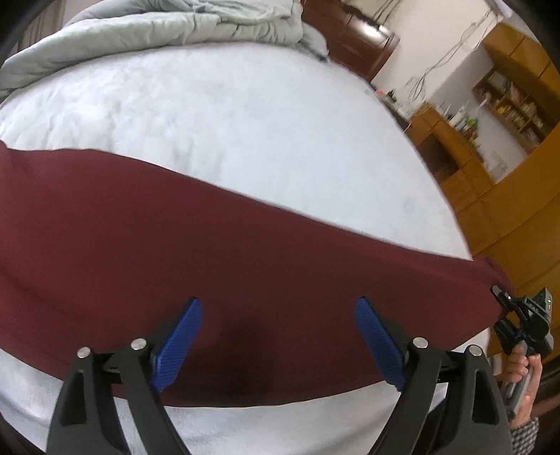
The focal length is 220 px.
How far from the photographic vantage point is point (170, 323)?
0.078 meters

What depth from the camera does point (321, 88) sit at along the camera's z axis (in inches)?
26.57

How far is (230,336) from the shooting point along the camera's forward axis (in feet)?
0.456

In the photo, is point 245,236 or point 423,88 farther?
point 423,88

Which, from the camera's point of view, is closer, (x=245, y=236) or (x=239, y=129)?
(x=245, y=236)

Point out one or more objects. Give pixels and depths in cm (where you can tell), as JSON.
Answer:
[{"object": "crumpled grey quilt", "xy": [155, 29]}, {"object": "white bed", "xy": [226, 121], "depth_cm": 31.9}, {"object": "dark wooden headboard", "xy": [350, 36]}]

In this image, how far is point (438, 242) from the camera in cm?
42.8

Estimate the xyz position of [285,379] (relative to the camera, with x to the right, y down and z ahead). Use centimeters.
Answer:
(0.5, 11.7, 13.9)

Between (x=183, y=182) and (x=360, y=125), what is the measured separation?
24.27 inches

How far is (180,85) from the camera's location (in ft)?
1.091

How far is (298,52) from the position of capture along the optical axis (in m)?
0.915

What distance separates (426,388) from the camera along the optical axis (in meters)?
0.041

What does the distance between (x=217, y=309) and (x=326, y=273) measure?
0.104 metres

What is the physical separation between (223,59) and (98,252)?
653 millimetres

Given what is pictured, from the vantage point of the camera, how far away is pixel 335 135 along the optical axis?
46.0cm

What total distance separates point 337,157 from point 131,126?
1.168 feet

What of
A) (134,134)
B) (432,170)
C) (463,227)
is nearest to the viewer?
(134,134)

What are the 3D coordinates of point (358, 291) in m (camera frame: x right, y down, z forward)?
(0.079, 0.064, 0.202)
